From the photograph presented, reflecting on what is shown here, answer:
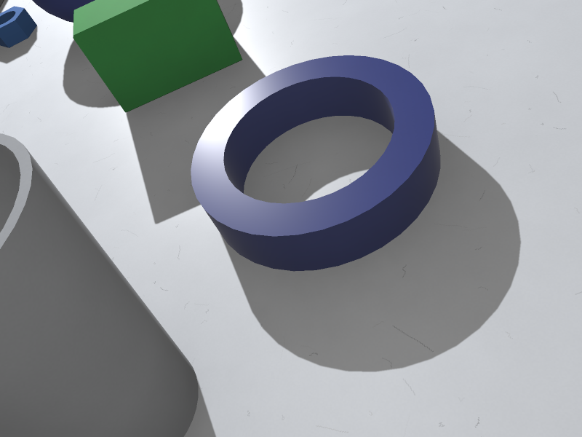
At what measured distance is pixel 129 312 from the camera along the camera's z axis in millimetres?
155

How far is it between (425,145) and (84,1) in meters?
0.28

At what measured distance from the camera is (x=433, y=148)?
211 mm

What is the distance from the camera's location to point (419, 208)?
0.702ft

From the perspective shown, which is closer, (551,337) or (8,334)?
(8,334)

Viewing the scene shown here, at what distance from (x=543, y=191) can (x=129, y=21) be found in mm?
227

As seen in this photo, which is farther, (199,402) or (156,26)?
(156,26)

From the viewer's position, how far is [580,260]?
0.18m

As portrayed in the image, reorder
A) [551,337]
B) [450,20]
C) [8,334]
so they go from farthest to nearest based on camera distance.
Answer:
1. [450,20]
2. [551,337]
3. [8,334]

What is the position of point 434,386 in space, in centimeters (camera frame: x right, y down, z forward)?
(4.6, 5.4, 17.2)

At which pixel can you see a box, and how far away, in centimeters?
(153, 45), 30.8 centimeters

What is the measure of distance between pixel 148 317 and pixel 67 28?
361mm

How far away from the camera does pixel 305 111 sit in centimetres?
26.9

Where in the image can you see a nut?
(15, 26)

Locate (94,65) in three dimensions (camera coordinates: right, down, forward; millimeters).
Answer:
(-112, -87, 307)

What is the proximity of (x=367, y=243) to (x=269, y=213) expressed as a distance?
4.0cm

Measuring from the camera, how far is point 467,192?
0.707ft

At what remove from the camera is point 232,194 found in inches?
8.72

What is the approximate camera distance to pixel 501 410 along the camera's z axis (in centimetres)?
16.2
